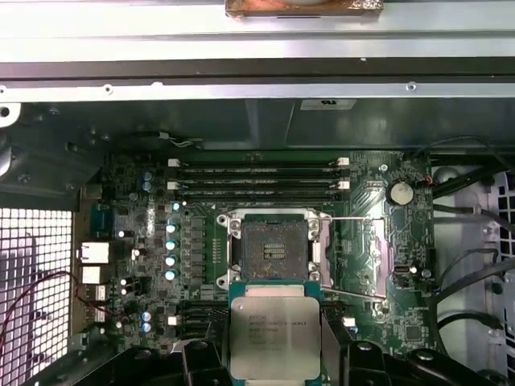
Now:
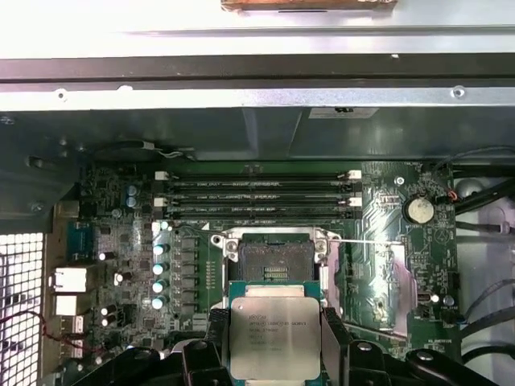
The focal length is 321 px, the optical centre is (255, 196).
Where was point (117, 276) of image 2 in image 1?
[134, 251]
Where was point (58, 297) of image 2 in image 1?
[84, 268]
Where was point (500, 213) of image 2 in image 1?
[474, 197]
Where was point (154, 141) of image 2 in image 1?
[169, 132]
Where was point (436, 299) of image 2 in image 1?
[414, 270]
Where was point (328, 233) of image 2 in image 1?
[320, 213]
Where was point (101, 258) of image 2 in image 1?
[121, 235]
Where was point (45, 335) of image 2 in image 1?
[76, 297]
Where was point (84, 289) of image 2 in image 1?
[106, 261]
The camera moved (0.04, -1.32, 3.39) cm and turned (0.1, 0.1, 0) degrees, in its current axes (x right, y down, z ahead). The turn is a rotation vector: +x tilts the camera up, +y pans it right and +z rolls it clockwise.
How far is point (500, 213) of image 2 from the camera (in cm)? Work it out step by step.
In image 1: (474, 197)
Lens distortion: small
Corrected for the turn = (474, 197) rotated by (-0.1, -0.1, 0) degrees = (473, 198)
Shift in x = 473 − 500 = -27 px
Pixels from centre = 473 − 255 = 218 px
Depth = (focal length × move right − pixels from centre × move ahead) / shift = (321 × 0.04 − 218 × 3.39) / (-27) = (12.84 − 739.02) / (-27) = -726.18 / (-27) = 26.9 cm
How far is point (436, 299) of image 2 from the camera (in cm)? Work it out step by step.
In image 1: (414, 270)
Lens distortion: small
Corrected for the turn = (414, 270) rotated by (-0.1, -0.1, 0) degrees = (413, 271)
Shift in y = 271 − 299 = -28 px
Pixels from centre = 271 − 196 = 75 px
Depth = (focal length × move down − pixels from centre × move ahead) / shift = (321 × (-1.32) − 75 × 3.39) / (-28) = (-423.72 − 254.25) / (-28) = -677.97 / (-28) = 24.2 cm
